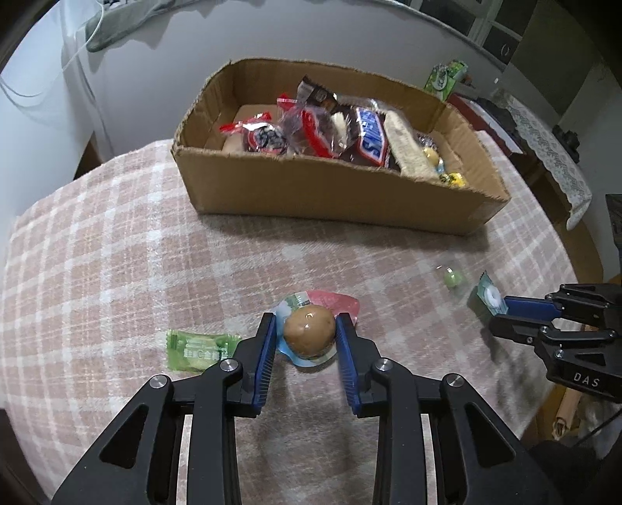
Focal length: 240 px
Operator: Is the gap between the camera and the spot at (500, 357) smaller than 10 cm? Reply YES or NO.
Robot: NO
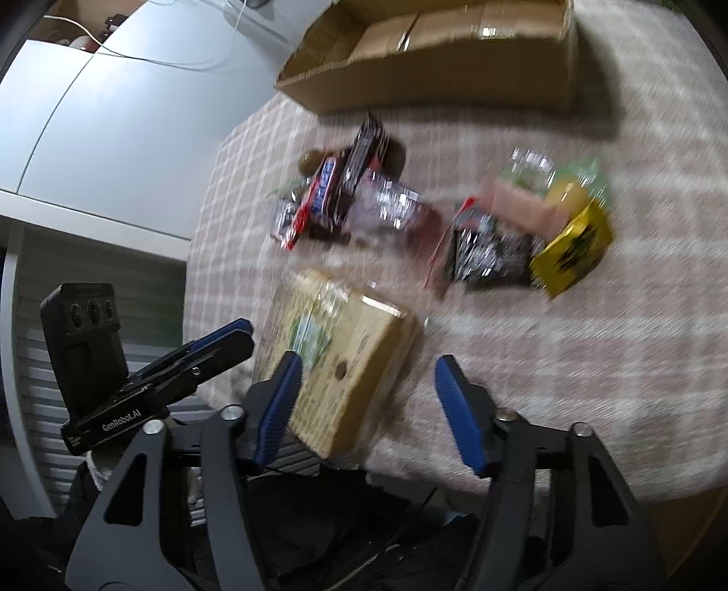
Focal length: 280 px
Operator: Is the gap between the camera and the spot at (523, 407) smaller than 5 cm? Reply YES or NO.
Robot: NO
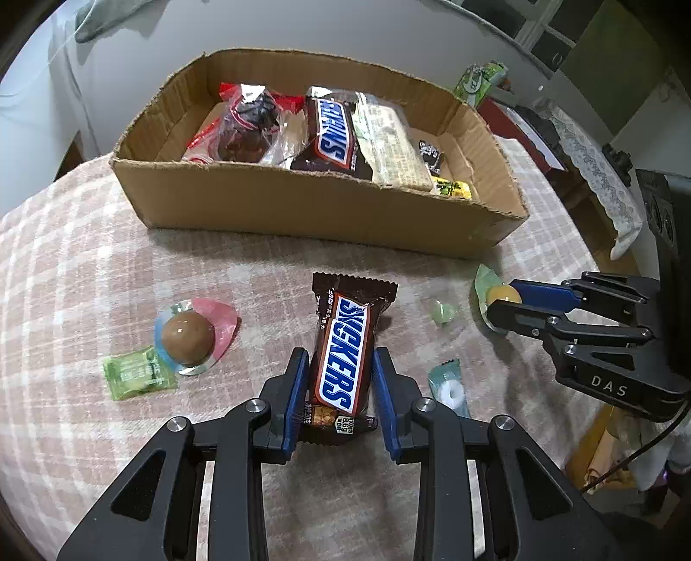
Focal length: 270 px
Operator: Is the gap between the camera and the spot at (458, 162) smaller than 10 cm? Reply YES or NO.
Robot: NO
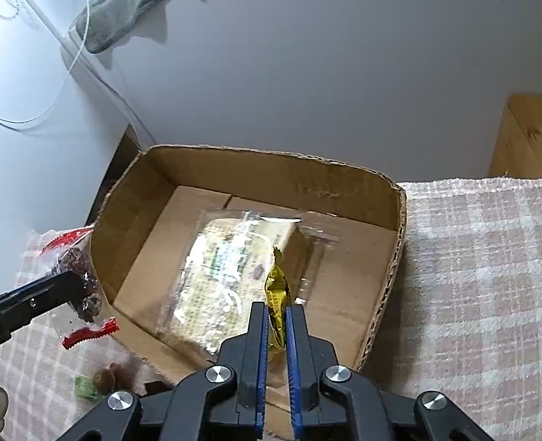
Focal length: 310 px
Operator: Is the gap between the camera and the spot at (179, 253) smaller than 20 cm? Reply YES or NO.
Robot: NO
